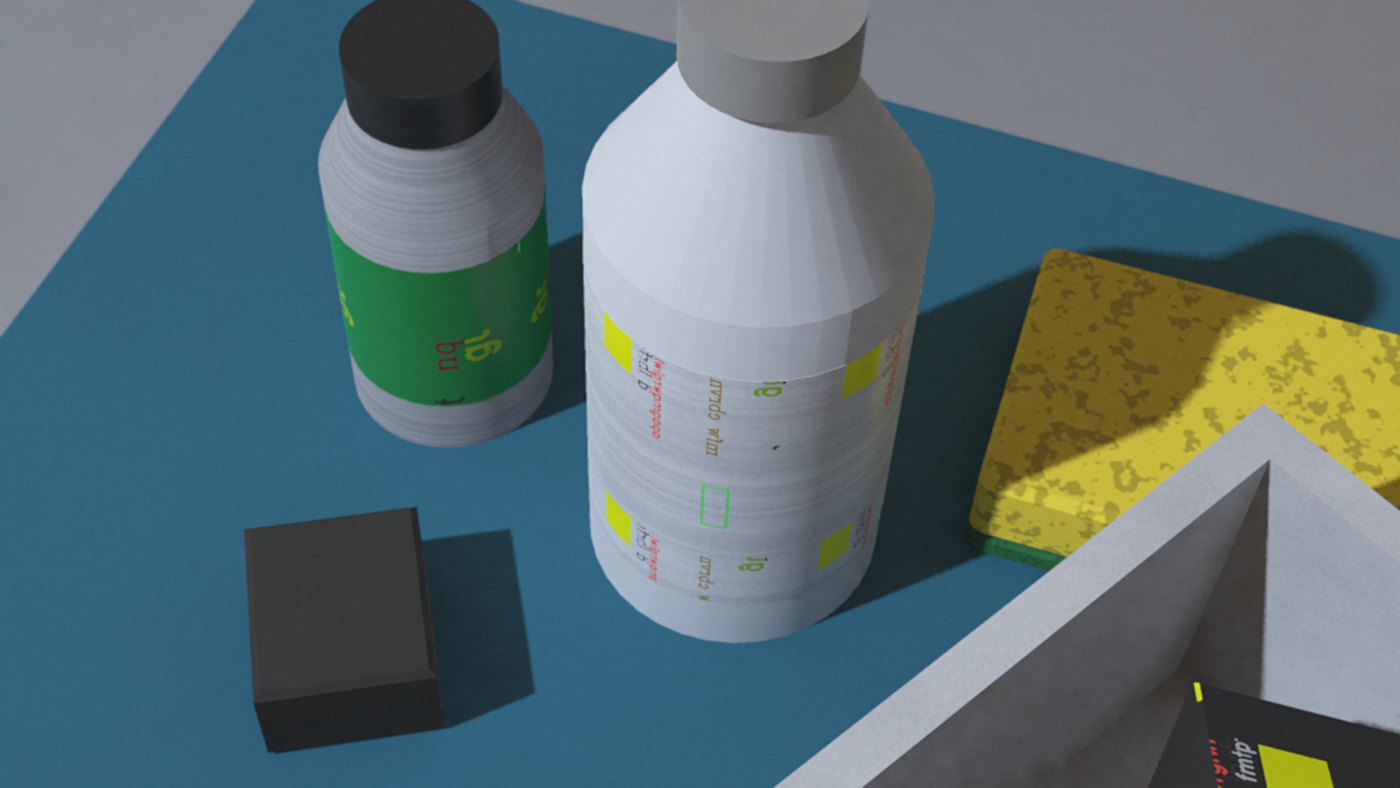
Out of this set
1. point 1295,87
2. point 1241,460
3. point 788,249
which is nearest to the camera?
point 788,249

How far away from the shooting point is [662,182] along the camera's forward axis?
12.90 inches

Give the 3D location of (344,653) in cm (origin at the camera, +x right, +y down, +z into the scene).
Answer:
(-6.8, 4.9, 37.9)

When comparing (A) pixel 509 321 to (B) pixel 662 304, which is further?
(A) pixel 509 321

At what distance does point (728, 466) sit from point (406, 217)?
3.15 inches

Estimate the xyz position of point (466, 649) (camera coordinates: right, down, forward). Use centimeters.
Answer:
(-4.8, 5.2, 40.6)

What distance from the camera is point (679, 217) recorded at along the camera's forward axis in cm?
32.7

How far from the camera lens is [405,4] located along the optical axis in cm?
38.0

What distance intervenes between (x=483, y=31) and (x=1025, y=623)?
0.493ft

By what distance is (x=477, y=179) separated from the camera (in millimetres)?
382

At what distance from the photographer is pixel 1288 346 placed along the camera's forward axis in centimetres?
43.0

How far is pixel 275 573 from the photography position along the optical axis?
390 millimetres

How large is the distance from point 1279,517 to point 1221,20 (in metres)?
1.62

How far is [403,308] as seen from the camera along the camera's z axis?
1.316 feet

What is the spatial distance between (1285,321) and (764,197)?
0.536ft

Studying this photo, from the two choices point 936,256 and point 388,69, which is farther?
point 936,256

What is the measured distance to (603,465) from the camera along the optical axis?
0.39 metres
